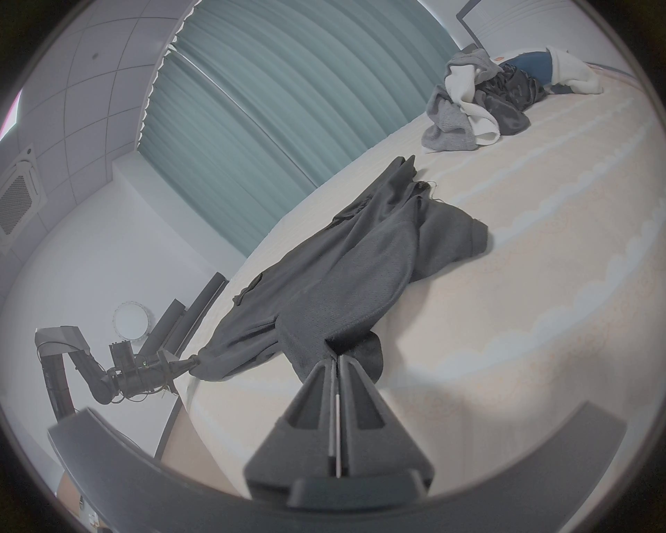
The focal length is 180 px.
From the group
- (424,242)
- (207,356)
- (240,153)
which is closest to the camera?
(424,242)

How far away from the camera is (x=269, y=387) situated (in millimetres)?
163

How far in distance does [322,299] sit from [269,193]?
6.420ft

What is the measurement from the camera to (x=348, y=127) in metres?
1.23

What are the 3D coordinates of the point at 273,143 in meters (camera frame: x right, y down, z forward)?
(-0.544, -1.139, 1.417)

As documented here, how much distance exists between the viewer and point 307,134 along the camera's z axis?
4.347ft

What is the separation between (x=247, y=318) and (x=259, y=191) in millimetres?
1853

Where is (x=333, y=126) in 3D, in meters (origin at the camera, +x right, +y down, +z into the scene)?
(0.006, -1.143, 1.242)

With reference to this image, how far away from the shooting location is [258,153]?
1.50 meters

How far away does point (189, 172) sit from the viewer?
5.732 ft

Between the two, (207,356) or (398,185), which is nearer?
(398,185)

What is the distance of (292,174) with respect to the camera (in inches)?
63.11

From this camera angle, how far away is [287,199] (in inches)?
71.72

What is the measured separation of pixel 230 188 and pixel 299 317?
7.389 ft

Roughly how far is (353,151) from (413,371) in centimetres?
164.2

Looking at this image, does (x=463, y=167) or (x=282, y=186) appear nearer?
(x=463, y=167)

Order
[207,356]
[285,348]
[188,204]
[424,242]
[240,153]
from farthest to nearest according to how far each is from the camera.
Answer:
[188,204] → [240,153] → [207,356] → [285,348] → [424,242]

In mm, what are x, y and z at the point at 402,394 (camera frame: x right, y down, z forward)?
(40, 73, 86)

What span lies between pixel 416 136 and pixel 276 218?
1816 mm

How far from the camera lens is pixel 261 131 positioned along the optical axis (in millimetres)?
1347

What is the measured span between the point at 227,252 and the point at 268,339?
2.68 m

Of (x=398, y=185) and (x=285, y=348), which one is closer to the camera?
(x=285, y=348)

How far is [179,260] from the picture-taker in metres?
2.05
